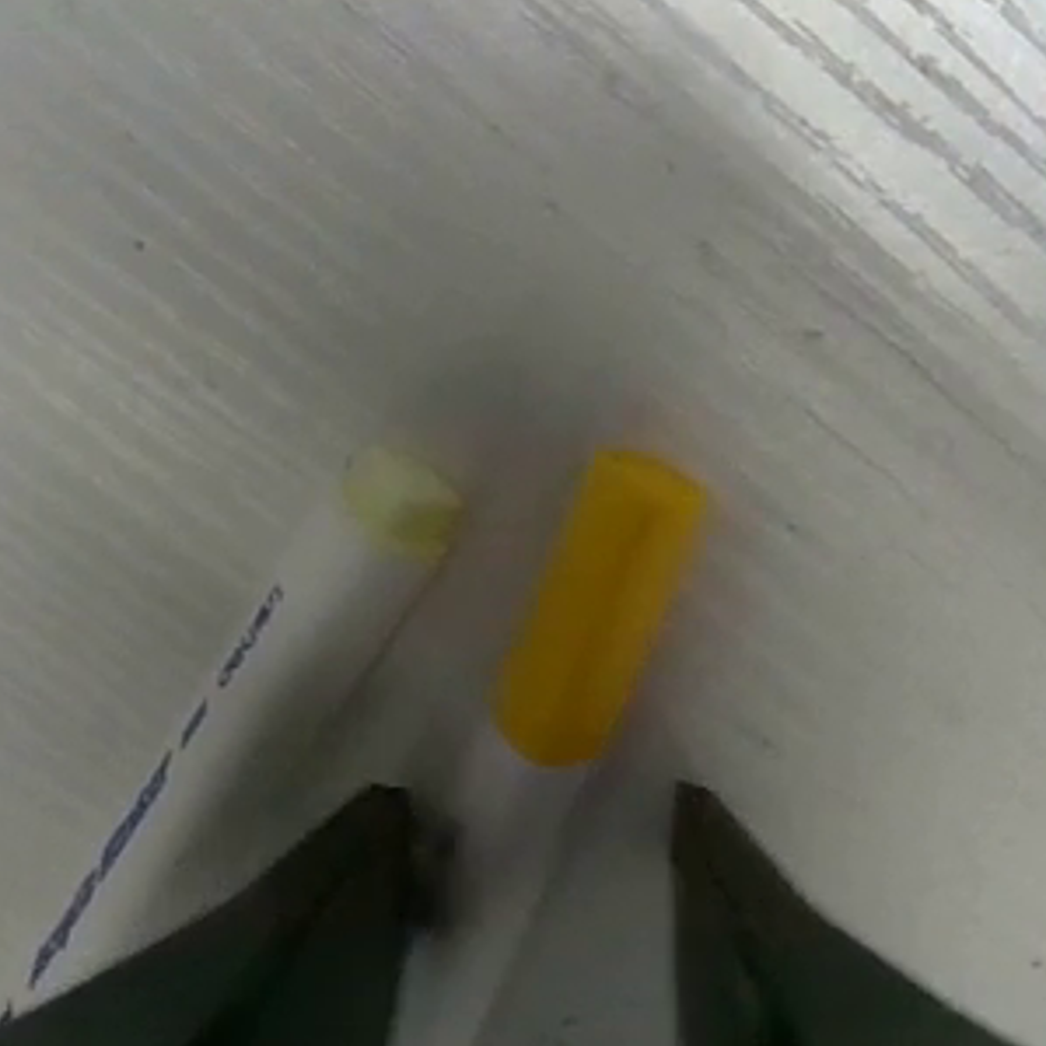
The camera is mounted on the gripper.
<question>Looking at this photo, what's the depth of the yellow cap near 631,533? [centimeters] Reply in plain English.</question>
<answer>About 13 centimeters.</answer>
